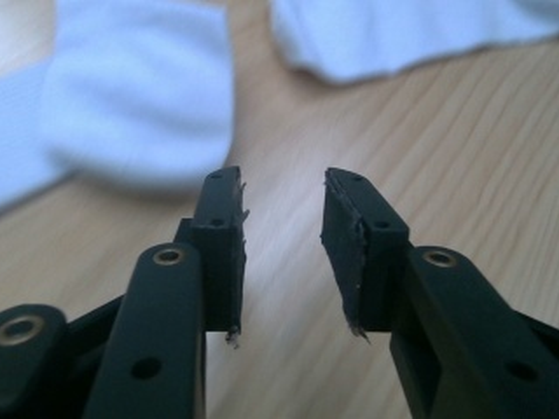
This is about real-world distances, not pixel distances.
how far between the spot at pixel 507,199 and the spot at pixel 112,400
17.0 cm
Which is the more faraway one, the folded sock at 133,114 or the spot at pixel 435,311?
the folded sock at 133,114
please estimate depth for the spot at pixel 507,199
16.6 cm
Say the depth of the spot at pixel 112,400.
4.6 cm
